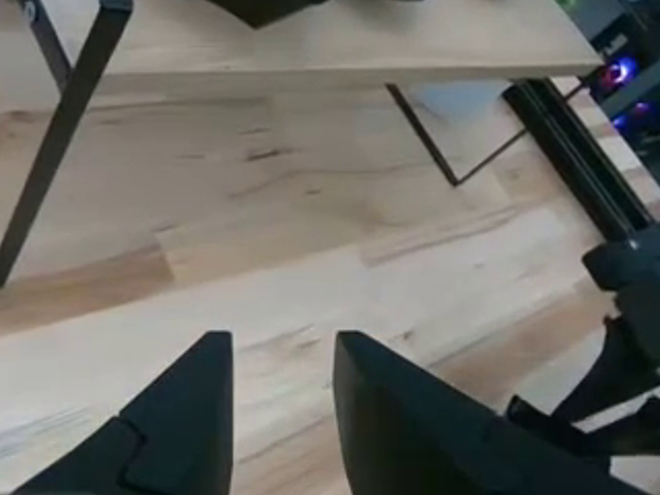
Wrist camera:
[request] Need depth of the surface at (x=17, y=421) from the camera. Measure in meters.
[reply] 0.286
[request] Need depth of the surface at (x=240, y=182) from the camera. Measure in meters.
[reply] 0.450
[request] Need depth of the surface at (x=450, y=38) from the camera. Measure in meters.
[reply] 0.385
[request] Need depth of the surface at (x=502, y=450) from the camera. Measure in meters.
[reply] 0.070
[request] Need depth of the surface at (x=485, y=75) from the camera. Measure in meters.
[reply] 0.401
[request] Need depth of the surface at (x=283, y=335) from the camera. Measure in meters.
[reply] 0.403
